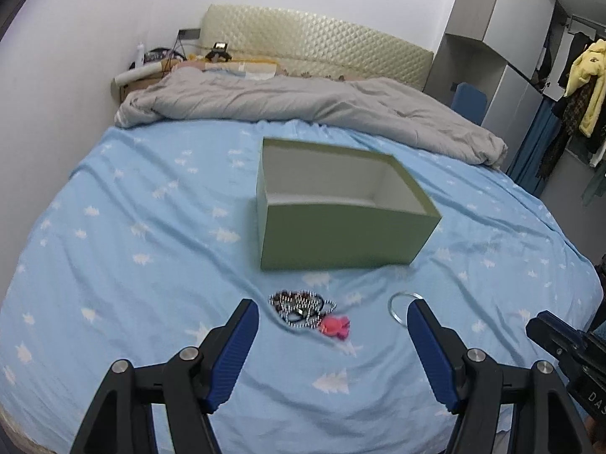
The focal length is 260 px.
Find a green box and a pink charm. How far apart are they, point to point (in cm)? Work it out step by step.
Green box: at (331, 206), depth: about 28.3 cm
Pink charm: at (331, 325), depth: about 27.8 cm
Gap across the image: about 13.3 cm
Depth gap = 28.3 - 27.8 = 0.5 cm
Straight-line distance = sqrt(gap across the image^2 + depth gap^2) = sqrt(13.3^2 + 0.5^2) = 13.3 cm
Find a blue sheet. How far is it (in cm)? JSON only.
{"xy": [143, 255], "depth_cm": 27.9}
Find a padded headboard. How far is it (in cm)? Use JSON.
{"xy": [310, 43], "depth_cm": 139.3}
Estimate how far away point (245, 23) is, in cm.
117.9
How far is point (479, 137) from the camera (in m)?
1.00
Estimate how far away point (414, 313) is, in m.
0.11
